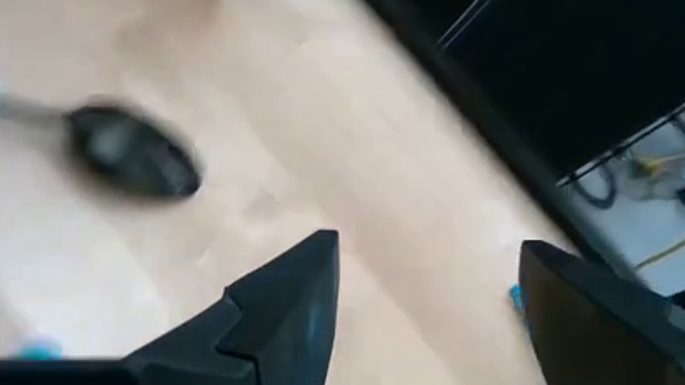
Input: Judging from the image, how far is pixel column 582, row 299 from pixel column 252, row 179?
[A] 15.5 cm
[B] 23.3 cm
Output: [B]
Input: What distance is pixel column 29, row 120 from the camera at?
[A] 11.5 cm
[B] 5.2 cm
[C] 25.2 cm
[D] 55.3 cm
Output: [C]
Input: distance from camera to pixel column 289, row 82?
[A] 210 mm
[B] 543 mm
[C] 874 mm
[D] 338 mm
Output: [D]
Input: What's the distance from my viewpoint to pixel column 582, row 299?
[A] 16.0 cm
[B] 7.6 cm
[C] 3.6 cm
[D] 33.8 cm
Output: [B]
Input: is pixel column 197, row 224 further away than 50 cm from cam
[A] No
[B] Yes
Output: [A]
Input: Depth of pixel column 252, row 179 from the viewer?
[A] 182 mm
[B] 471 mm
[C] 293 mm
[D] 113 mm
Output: [C]
